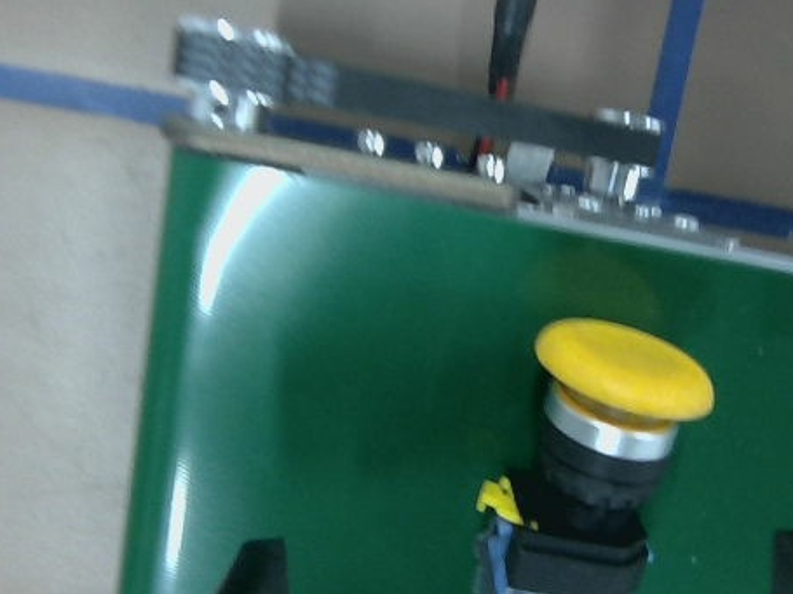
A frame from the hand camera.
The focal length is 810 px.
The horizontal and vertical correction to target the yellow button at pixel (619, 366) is 2.3 centimetres right and 3.2 centimetres up.
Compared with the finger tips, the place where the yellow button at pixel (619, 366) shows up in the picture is higher.
